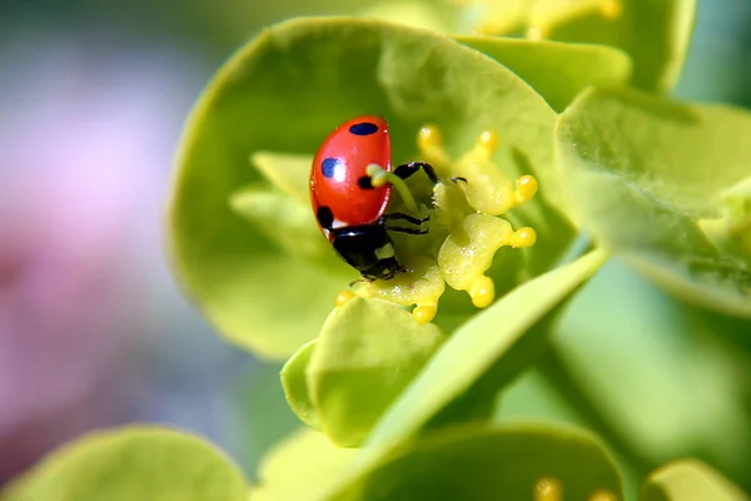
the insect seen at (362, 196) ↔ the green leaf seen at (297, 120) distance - 0.6 cm.
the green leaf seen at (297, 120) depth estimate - 6.7 cm.
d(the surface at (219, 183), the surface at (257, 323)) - 0.7 cm.
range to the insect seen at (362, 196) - 6.4 cm.
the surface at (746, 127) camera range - 6.2 cm.
